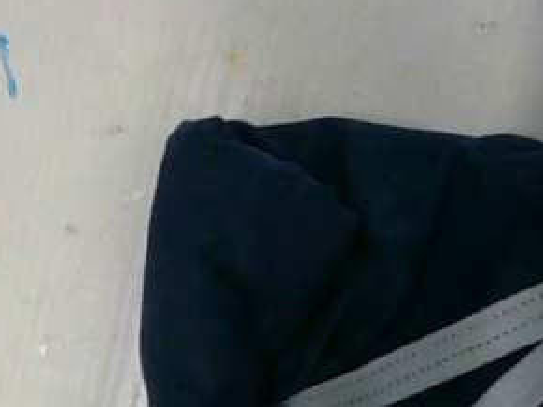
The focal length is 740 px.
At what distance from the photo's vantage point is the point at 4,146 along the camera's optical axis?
0.553 feet

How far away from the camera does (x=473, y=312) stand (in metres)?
0.140

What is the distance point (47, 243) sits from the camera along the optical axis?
6.45 inches

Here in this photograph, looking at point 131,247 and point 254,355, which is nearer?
point 254,355

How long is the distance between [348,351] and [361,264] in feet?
0.056

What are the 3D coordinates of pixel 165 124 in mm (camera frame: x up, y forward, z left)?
(17, 163, 23)

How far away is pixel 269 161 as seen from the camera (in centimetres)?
14.2

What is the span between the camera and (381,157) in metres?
0.146

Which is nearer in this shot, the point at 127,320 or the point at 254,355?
the point at 254,355

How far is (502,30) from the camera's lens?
154 mm

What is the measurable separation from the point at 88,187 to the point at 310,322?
0.060 m

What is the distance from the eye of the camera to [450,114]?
0.503ft

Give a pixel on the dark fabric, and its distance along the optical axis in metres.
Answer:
(413, 243), 0.140 metres

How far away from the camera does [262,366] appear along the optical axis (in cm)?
13.7

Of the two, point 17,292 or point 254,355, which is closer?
point 254,355

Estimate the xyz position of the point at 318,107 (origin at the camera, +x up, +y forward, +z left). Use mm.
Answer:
(19, 158, -9)

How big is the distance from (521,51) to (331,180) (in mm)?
45

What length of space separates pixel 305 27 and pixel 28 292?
84 millimetres
